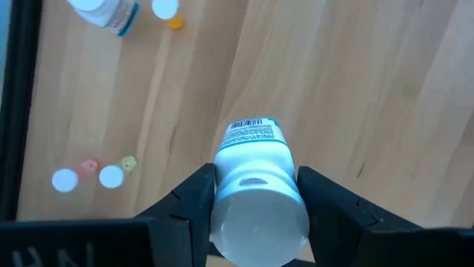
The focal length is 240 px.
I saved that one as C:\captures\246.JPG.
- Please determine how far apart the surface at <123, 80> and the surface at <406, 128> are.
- About 41.8 centimetres.
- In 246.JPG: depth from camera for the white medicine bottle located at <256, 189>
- About 8.4 centimetres.
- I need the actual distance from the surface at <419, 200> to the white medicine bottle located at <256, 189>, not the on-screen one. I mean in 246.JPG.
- About 43.0 centimetres.
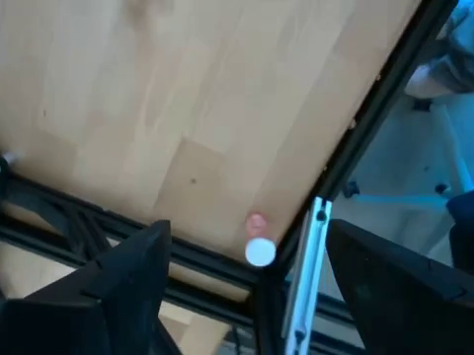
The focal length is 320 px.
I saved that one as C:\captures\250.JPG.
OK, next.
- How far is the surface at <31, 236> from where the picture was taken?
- About 33.8 centimetres.
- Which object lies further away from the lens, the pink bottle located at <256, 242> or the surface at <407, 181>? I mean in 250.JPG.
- The surface at <407, 181>.
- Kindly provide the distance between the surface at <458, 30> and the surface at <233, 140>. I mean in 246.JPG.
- About 41.2 centimetres.
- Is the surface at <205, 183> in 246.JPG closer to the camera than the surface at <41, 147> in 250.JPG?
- Yep.
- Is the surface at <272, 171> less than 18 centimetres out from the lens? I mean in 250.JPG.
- Nope.
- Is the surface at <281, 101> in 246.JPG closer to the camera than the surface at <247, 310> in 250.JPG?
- Yep.
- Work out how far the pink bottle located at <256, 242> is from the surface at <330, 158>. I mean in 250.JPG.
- About 11.4 centimetres.
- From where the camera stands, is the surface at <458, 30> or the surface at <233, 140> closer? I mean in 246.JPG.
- The surface at <233, 140>.
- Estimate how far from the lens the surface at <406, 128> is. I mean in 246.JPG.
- About 36.1 centimetres.
